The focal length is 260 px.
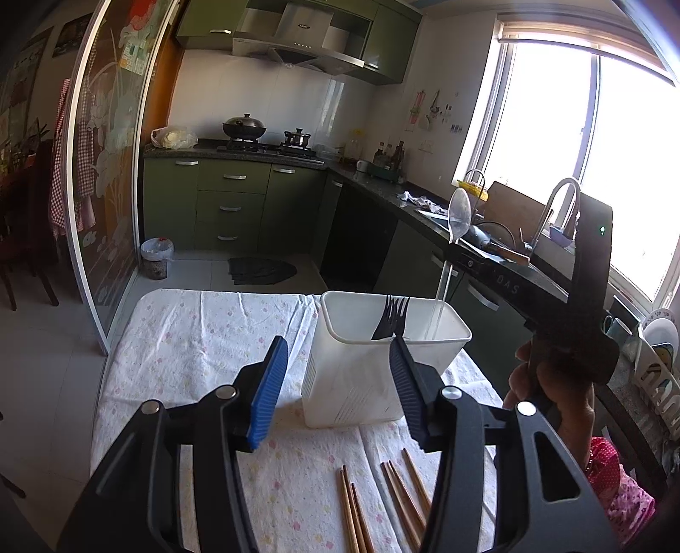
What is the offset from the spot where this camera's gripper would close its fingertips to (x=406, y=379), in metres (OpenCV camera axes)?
(0.027, 0.005, -0.035)

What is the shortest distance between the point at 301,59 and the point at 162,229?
158.8 centimetres

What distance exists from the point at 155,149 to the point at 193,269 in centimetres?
87.0

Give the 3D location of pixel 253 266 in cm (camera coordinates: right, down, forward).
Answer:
(-61.1, -8.7, 184.4)

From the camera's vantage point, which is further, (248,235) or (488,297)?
(248,235)

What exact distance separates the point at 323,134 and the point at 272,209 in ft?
3.00

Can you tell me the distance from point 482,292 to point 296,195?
1.42 m

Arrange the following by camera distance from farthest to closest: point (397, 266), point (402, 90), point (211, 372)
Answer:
point (402, 90), point (397, 266), point (211, 372)

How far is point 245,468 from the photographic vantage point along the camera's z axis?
0.20m

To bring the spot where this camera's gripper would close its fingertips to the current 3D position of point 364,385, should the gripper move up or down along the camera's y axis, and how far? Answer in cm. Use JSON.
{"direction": "down", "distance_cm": 6.2}

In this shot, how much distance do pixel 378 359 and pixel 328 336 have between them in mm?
47

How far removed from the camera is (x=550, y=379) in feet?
0.38

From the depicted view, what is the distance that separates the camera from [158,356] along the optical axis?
0.921ft

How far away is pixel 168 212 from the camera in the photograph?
1444 millimetres

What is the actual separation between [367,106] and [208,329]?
2.41 metres

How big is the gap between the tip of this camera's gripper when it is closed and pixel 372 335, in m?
0.13

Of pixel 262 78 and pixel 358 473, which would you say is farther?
pixel 262 78

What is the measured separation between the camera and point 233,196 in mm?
1581

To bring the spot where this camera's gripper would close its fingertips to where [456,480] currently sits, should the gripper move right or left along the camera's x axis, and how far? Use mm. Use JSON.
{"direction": "right", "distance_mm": 29}

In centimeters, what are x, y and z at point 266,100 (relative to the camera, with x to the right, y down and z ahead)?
(-57.6, -144.5, 171.1)

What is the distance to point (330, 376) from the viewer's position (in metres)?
0.21

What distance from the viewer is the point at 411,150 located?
5.635 feet

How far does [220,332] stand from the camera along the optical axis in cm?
35.6

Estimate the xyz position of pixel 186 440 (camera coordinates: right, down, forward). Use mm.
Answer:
(-49, 52, 62)

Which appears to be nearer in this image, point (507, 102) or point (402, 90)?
point (507, 102)

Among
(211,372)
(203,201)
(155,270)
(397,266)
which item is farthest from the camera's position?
(203,201)

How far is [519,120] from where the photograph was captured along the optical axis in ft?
3.45
